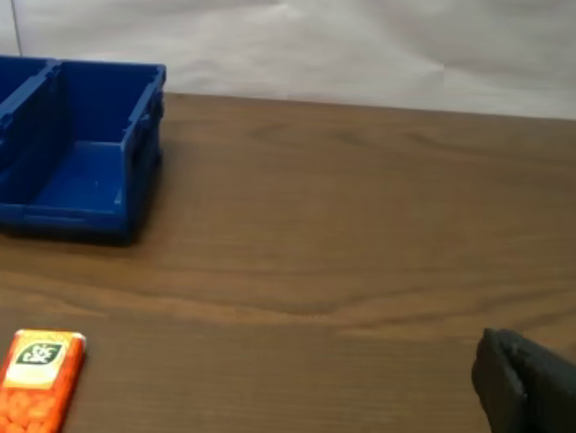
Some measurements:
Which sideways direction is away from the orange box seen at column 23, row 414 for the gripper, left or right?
right
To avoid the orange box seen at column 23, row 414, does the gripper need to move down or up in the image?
up
